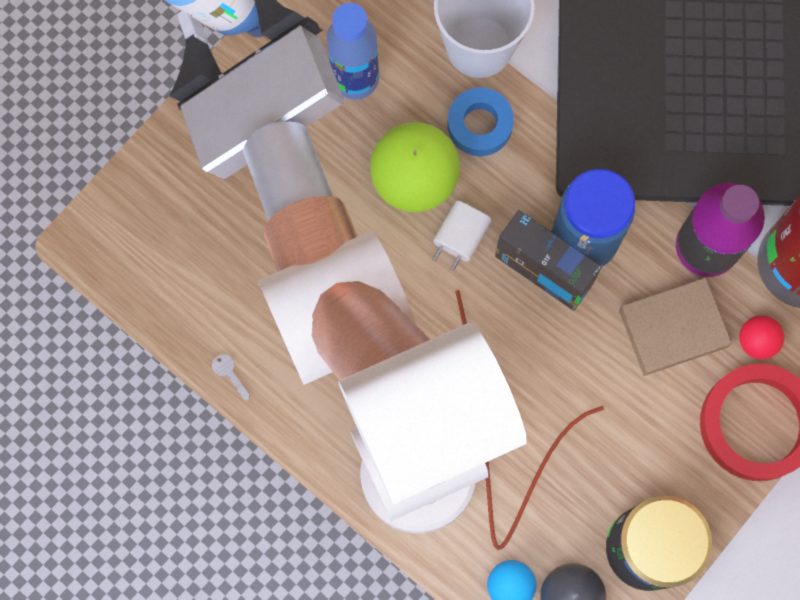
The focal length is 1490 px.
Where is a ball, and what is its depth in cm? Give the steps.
Pixel: (761, 337)
Endpoints: (739, 337), (783, 337)
Size in pixels = 783 - 739 = 44 px
True size ≈ 3.8 cm
Depth = focal length × true size / size in pixels = 1490 × 3.8 / 44 = 128.7 cm
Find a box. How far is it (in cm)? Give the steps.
Pixel: (546, 260)
Endpoints: (503, 230), (588, 289)
Size in pixels = √((588 - 503)² + (289 - 230)²) = 103 px
True size ≈ 9.1 cm
Depth = focal length × true size / size in pixels = 1490 × 9.1 / 103 = 131.6 cm
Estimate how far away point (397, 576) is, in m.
1.965
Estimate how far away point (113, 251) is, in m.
1.387
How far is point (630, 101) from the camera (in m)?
1.403
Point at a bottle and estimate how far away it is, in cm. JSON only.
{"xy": [353, 51], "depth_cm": 131.3}
